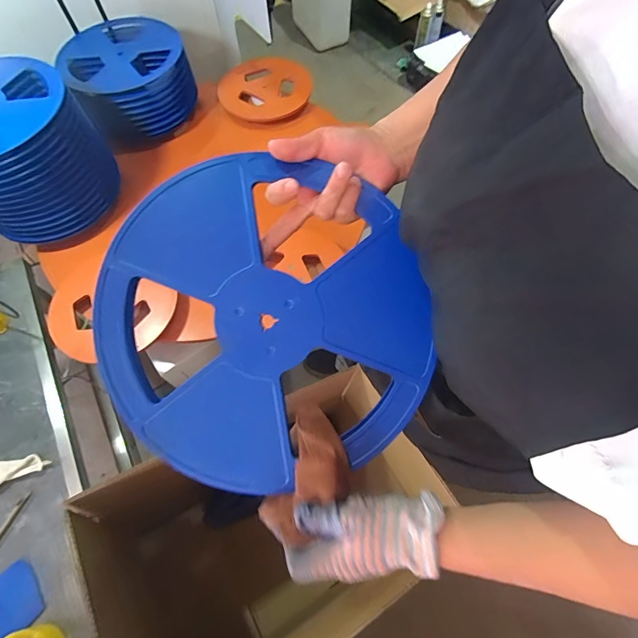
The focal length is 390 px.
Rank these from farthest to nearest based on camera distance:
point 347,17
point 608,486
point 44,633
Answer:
point 347,17, point 44,633, point 608,486

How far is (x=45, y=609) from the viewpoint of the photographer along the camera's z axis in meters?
0.676

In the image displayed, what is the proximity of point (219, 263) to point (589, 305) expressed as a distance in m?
0.292

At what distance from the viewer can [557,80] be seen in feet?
0.592

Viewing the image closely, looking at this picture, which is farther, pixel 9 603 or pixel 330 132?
pixel 9 603

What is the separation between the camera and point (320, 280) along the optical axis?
362 mm

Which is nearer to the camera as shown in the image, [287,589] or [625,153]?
[625,153]

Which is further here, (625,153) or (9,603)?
(9,603)

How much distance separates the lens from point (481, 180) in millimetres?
220

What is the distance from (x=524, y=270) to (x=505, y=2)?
0.456 feet

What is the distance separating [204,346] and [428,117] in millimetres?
714

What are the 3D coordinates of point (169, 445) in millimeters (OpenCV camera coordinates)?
(-143, 121, 370)

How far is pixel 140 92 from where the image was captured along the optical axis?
3.104ft

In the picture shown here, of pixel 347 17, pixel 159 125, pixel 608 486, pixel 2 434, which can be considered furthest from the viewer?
pixel 347 17

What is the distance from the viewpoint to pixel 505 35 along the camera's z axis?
205mm

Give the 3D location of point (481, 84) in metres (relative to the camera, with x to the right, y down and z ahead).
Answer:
(0.094, -0.136, 0.223)

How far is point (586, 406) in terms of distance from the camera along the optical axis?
7.56 inches

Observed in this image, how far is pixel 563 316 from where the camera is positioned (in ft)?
0.657

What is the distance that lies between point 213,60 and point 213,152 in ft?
1.734

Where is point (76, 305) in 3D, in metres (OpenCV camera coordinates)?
(-0.524, -0.030, 0.835)

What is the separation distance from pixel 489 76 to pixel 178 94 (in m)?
1.027

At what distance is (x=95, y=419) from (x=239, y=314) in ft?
3.417

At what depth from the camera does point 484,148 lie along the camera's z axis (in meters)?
0.220
